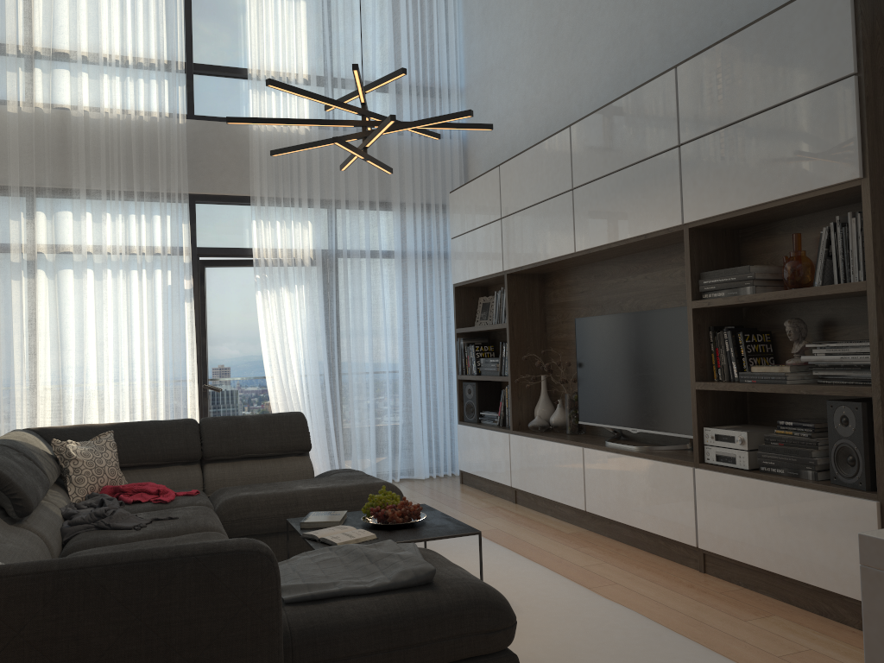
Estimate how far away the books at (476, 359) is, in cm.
629.2
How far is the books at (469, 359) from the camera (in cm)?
648.0
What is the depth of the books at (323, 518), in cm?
351.8
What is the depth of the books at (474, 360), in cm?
639.4
